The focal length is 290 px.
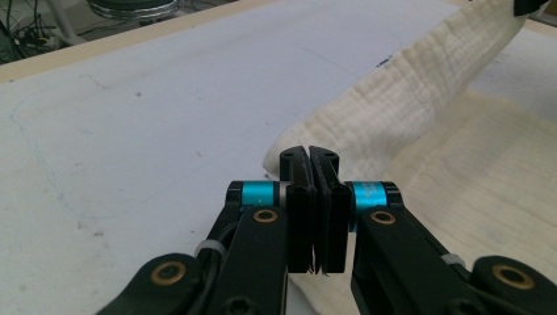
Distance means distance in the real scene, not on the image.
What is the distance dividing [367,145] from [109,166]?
0.605ft

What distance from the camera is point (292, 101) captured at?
0.279 metres

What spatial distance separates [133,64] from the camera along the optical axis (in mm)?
305

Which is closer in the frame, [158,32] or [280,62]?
[280,62]

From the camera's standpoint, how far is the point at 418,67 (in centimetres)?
19.2

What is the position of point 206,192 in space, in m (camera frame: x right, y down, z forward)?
(-0.051, 0.024, 0.202)

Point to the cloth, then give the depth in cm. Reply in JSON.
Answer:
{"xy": [406, 99], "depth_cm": 18.9}

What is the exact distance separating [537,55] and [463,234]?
0.349m

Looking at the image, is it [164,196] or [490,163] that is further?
[490,163]

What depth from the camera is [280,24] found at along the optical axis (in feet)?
1.308

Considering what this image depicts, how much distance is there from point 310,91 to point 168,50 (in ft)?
0.569

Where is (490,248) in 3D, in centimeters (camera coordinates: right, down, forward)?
(13.9, 6.0, 18.6)

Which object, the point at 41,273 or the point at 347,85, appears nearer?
the point at 41,273

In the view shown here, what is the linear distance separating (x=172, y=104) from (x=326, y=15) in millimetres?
291

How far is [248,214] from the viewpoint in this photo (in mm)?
73

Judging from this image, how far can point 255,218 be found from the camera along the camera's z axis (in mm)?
72

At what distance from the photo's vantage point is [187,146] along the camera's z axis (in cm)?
23.0

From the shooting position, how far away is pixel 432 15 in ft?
1.516
